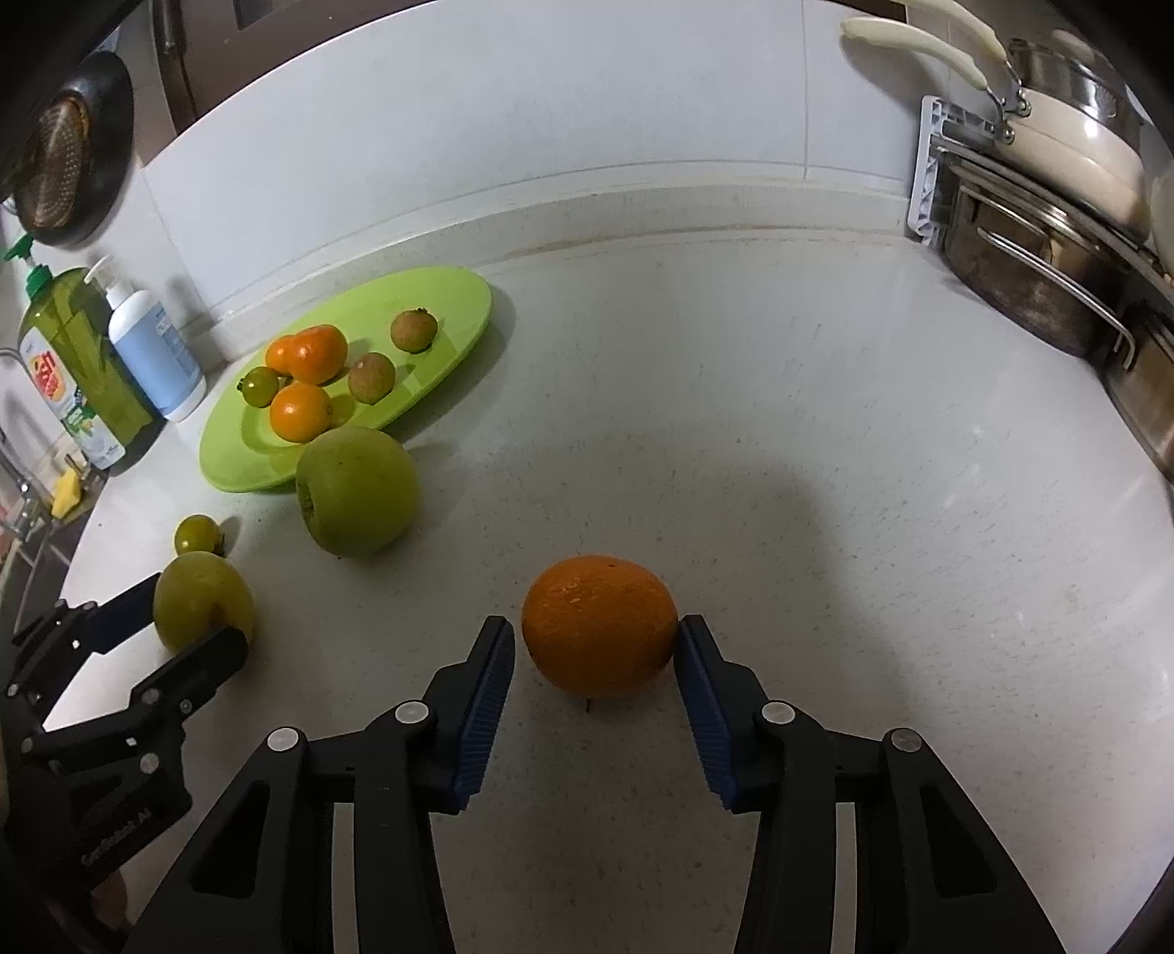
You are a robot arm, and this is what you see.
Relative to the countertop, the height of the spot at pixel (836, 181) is 0.050 meters.
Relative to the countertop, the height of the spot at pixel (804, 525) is 0.000 meters.
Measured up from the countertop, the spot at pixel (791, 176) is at 0.051 meters.
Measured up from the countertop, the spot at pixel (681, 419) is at 0.000 meters.
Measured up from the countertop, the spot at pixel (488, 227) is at 0.033 meters.
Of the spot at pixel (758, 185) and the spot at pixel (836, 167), the spot at pixel (836, 167) is higher.
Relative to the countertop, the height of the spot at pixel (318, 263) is 0.048 meters.
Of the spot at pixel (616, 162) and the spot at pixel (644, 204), the spot at pixel (616, 162) is higher.
